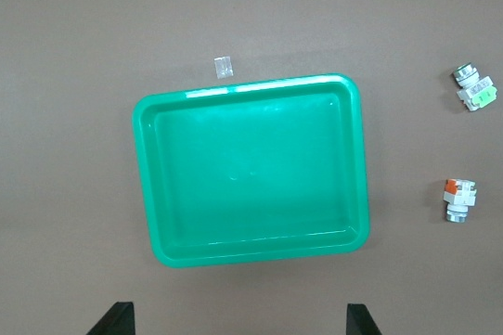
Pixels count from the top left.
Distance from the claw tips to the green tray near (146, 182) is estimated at 42.1 centimeters.
